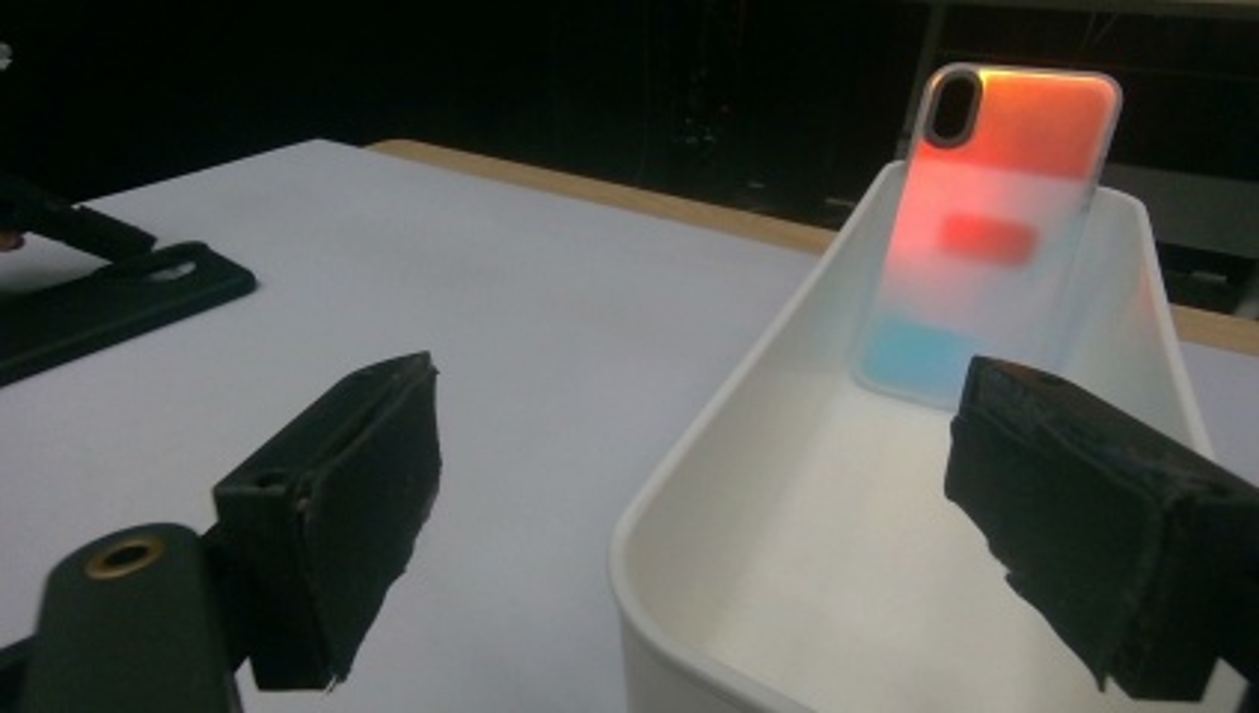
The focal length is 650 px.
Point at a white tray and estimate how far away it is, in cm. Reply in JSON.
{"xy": [815, 598], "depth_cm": 21.0}
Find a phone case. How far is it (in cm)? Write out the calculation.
Position in the image: (1016, 126)
Edge pixels: (943, 404), (1029, 71)
Apparent span = √((1029 − 943)² + (404 − 71)²) = 344 px
Real span ≈ 14.3 cm
Distance from the camera = focal length × real span / apparent span = 650 × 14.3 / 344 = 27.0 cm
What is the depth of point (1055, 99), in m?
0.260
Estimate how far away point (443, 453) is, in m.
0.268
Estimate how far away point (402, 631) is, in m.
0.200
